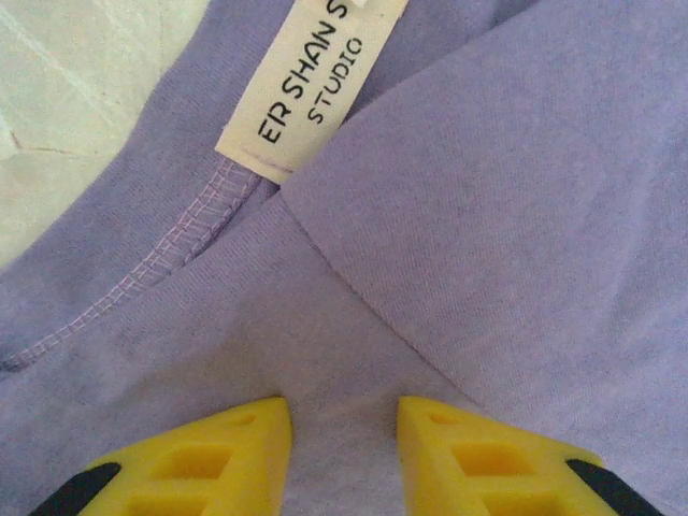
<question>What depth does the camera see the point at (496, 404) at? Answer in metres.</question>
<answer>From the lens, the point at (496, 404) is about 0.094 m away.</answer>
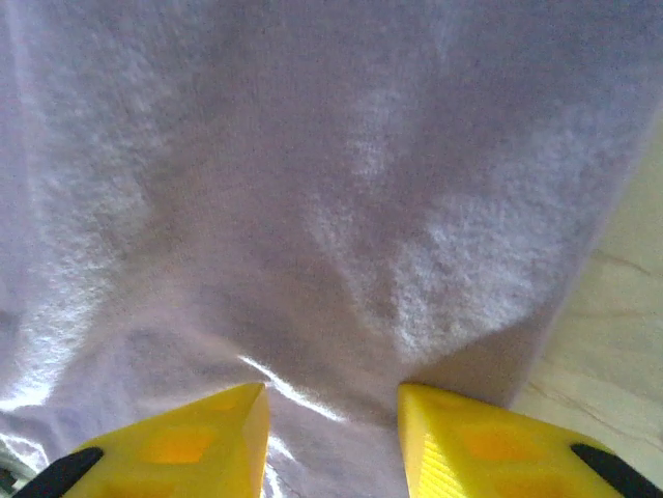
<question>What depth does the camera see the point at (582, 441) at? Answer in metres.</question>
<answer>From the lens, the point at (582, 441) is about 0.063 m away.</answer>
